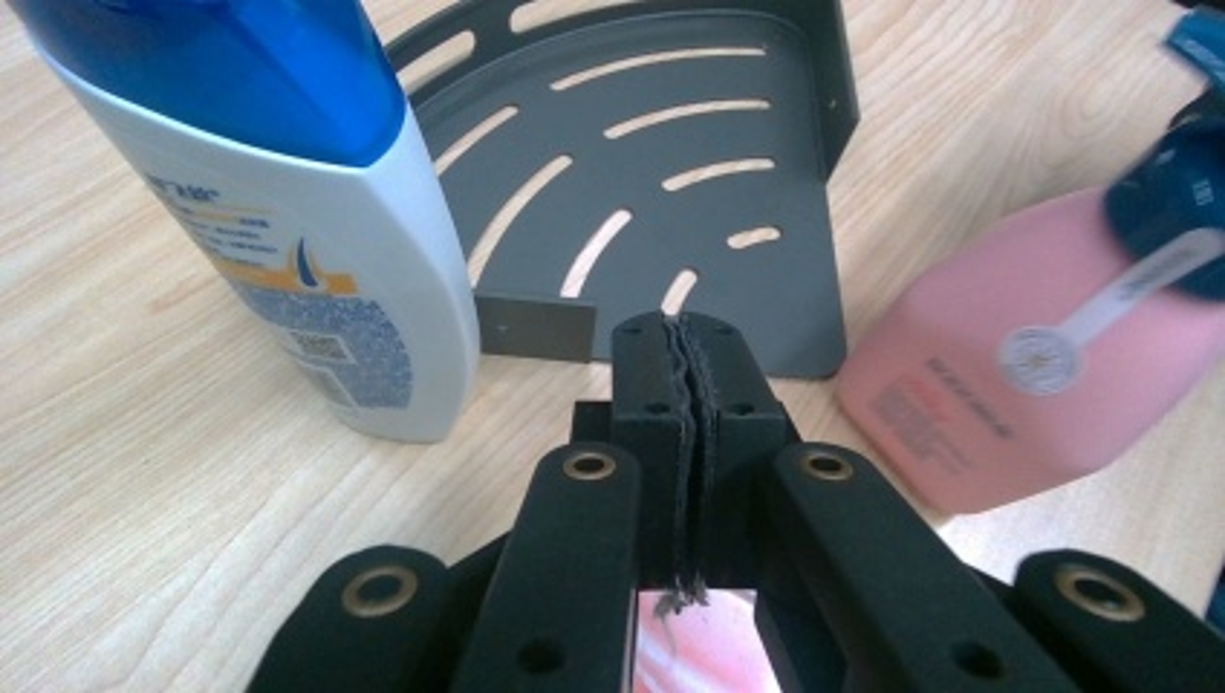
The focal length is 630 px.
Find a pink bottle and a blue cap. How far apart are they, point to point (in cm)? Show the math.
Pink bottle: pixel (1047, 339), depth ~ 16.4 cm
Blue cap: pixel (1168, 197), depth ~ 14.1 cm
Gap in the image plane ~ 3.4 cm
Depth gap = 16.4 - 14.1 = 2.3 cm
Distance = sqrt(gap in the image plane**2 + depth gap**2) = sqrt(3.4**2 + 2.3**2) = 4.1 cm
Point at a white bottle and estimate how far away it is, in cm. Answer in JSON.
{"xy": [241, 93], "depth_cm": 9.6}
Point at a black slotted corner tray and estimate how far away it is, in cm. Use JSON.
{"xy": [691, 183], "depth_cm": 28.6}
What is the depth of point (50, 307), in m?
0.233
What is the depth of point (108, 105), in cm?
9.8
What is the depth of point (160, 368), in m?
0.225
